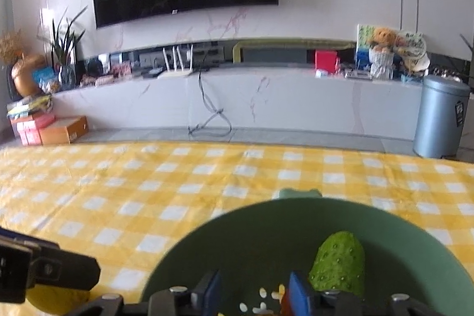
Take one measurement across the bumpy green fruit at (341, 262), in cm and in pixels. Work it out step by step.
Physical size ≈ 3.4 cm
Endpoints: (314, 257), (365, 267)
Apparent size = √((365 - 314)² + (267 - 257)²) = 52 px
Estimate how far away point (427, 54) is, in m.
1.484
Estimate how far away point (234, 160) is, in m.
0.467
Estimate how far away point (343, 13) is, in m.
1.468
